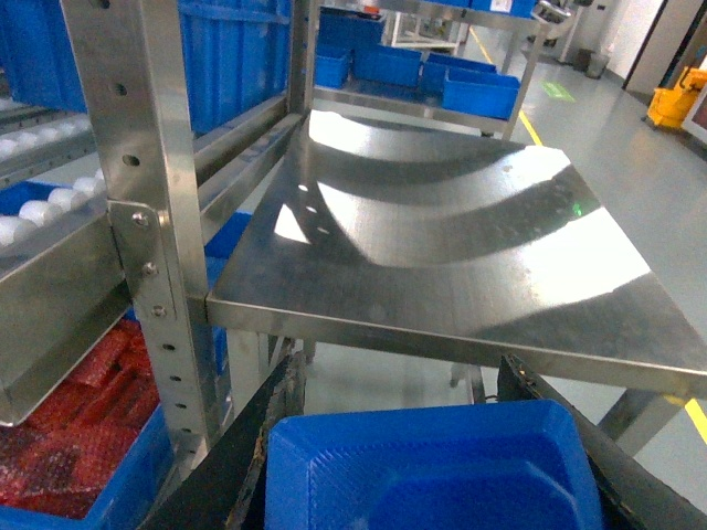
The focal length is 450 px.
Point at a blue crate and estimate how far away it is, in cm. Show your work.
Position in the image: (502, 466)
Edges: (267, 465), (588, 465)
Size in the image = 588 − 267 = 321 px
Physical size ≈ 4.6 cm
Distance from the camera = focal length × physical size ÷ size in the image = 450 × 4.6 ÷ 321 = 6.4 cm
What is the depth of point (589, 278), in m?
0.559
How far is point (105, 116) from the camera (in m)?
0.294
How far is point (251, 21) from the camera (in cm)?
73.8
